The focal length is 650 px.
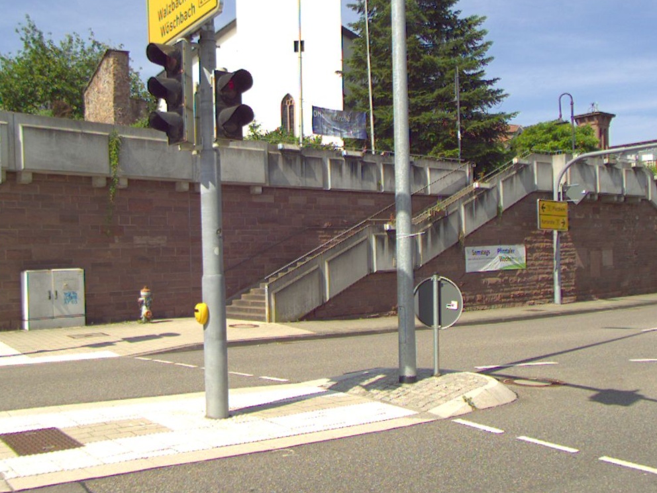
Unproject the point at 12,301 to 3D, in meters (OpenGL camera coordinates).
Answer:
(-7.23, -1.21, -14.15)

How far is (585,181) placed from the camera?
26.4m

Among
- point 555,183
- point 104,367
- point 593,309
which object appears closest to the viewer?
point 104,367

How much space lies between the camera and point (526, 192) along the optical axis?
24.7 meters

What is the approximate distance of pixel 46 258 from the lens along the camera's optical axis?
48.6 feet

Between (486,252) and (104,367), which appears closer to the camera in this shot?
(104,367)

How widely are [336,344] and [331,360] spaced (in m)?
2.50

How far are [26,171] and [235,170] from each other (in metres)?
6.05

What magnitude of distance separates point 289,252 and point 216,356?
14461 millimetres

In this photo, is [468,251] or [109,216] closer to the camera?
[109,216]

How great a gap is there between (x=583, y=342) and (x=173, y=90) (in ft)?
30.2

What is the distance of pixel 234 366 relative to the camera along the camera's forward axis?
351 inches

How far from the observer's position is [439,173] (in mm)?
25473

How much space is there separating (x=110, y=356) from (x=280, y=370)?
3.34 meters

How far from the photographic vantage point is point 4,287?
1403 cm

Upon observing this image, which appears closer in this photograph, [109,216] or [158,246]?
[109,216]

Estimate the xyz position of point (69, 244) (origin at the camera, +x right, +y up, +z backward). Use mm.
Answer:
(-6332, 57, -15267)

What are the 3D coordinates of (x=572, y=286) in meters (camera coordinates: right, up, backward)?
(9.38, -1.52, -26.93)

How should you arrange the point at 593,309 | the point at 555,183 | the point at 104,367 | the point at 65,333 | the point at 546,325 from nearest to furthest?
the point at 104,367, the point at 65,333, the point at 546,325, the point at 593,309, the point at 555,183

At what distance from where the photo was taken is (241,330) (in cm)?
1384

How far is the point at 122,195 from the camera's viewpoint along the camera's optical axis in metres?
16.4

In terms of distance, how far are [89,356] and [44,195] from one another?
19.6 ft

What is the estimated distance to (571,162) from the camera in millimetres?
25690
